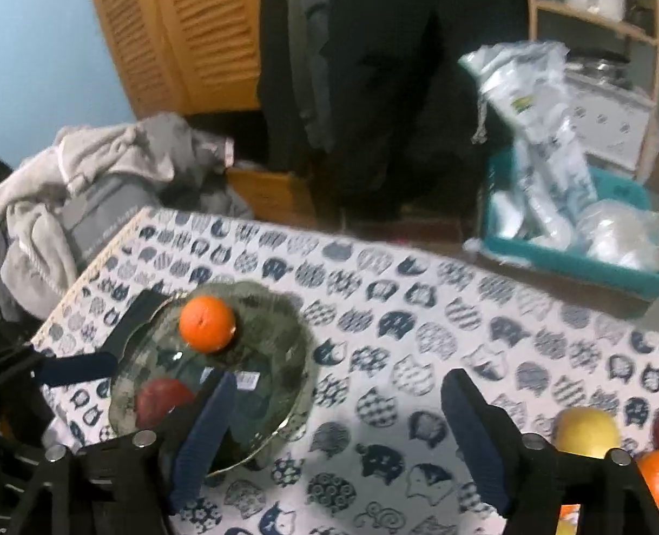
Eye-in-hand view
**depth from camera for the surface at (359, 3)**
39.3 cm

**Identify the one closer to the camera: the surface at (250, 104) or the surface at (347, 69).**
the surface at (347, 69)

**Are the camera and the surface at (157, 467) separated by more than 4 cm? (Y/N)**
Y

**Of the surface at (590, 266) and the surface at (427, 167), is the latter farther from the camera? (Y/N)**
Y

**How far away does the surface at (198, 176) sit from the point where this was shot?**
86.6 cm

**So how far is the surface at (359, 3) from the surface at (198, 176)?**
64.3 cm

